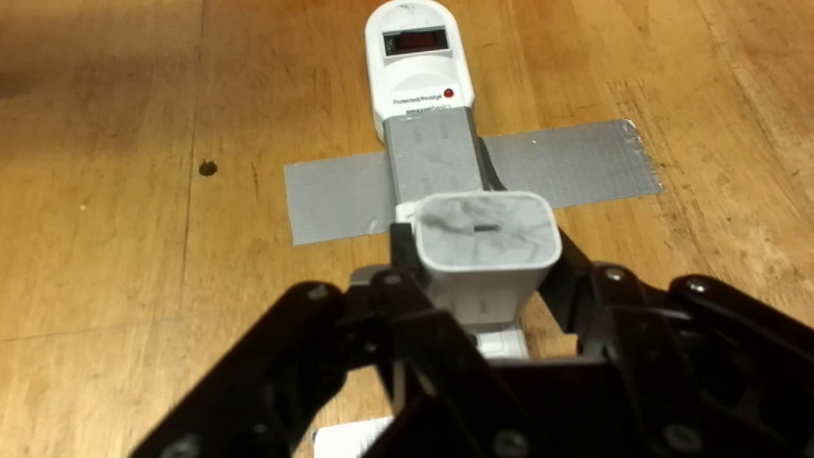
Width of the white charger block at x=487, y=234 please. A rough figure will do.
The physical width of the white charger block at x=487, y=234 comes out to 4 cm.

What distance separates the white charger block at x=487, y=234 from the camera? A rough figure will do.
The white charger block at x=487, y=234 has a depth from the camera of 14 cm.

